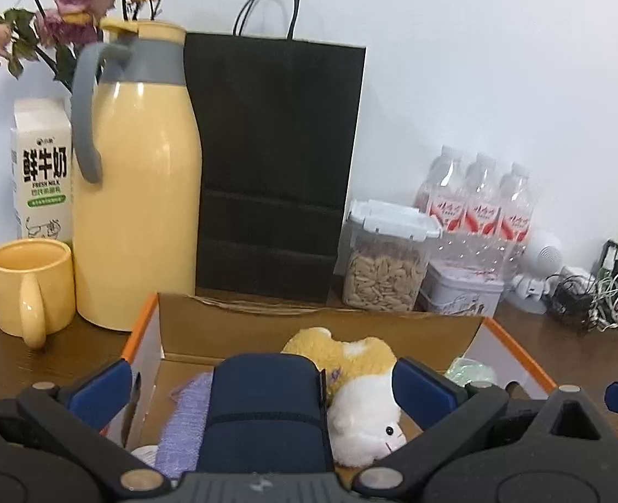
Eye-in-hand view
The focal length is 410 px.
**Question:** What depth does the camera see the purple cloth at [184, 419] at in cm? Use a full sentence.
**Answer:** In this image, the depth of the purple cloth at [184, 419] is roughly 23.5 cm.

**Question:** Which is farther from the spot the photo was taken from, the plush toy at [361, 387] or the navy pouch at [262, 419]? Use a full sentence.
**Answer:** When the plush toy at [361, 387] and the navy pouch at [262, 419] are compared by camera distance, the farther is the plush toy.

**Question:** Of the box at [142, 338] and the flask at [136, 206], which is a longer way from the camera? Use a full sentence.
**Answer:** Between the flask at [136, 206] and the box at [142, 338], the one that lies farther from the camera is the flask.

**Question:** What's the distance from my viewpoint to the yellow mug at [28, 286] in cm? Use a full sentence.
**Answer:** The yellow mug at [28, 286] appears at a camera distance of 30.1 cm.

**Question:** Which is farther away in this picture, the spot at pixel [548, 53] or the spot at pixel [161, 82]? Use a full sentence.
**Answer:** Of the spot at pixel [548, 53] and the spot at pixel [161, 82], the more remote from the camera is the spot at pixel [548, 53].

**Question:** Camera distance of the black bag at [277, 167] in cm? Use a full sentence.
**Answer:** Along the camera's viewing axis, the black bag at [277, 167] is 48.7 cm out.

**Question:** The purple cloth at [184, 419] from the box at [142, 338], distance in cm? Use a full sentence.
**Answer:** The actual distance between the purple cloth at [184, 419] and the box at [142, 338] is close to 7.5 cm.

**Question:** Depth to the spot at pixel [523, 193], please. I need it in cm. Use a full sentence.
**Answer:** From the lens, the spot at pixel [523, 193] is about 58.7 cm away.

